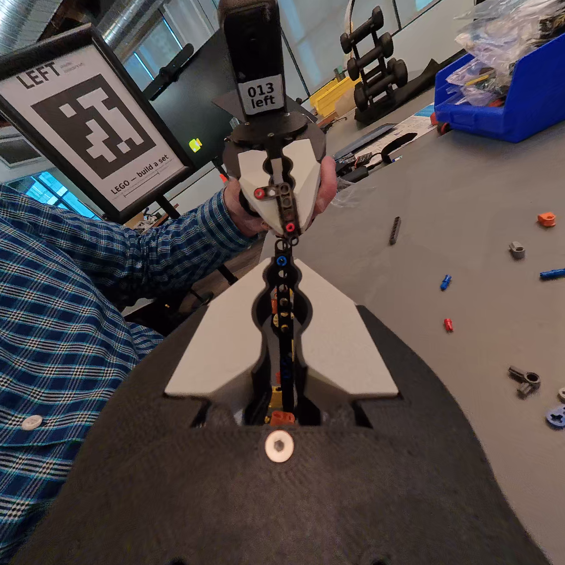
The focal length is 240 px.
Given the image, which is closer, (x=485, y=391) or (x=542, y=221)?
(x=485, y=391)

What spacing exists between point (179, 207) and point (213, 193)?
2.432 feet

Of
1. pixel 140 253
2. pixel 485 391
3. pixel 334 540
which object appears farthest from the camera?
pixel 140 253

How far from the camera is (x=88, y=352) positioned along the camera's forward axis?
22.0 cm

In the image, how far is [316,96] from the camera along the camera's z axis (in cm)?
224.7

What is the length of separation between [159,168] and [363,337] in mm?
679

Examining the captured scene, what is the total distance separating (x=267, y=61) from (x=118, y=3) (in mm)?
4851

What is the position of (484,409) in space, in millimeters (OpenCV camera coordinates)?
(134, 84, 157)

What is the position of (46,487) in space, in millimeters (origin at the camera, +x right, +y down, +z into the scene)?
(-153, 133, 154)

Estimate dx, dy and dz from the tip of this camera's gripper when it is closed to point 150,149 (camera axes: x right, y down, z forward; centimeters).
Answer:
(-32.0, -30.5, 41.9)

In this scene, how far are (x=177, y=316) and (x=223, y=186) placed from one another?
9.607 feet

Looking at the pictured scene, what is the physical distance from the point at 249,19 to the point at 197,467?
259mm

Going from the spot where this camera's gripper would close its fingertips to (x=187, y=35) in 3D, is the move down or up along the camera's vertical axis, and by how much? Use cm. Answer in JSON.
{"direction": "up", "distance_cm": 363.3}

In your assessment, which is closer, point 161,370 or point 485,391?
point 161,370

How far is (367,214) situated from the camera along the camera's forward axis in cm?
42.1

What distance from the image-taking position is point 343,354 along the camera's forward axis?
7.4 cm

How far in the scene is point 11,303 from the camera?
0.203 metres

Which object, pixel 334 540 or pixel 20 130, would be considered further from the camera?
pixel 20 130

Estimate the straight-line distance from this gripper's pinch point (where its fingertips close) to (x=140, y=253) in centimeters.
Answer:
34.3

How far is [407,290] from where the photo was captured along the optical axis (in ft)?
0.842

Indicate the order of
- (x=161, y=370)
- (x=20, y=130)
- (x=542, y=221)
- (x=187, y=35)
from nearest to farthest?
(x=161, y=370)
(x=542, y=221)
(x=20, y=130)
(x=187, y=35)

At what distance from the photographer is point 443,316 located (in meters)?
0.216

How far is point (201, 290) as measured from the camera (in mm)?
2573

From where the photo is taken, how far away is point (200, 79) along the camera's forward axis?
9.531 feet

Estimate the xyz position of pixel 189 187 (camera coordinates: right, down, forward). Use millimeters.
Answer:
(-1680, -1712, 4264)

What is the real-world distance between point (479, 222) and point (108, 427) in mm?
358

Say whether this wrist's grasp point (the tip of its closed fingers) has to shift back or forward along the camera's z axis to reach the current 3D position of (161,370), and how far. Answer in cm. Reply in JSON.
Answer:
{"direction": "back", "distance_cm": 8.3}
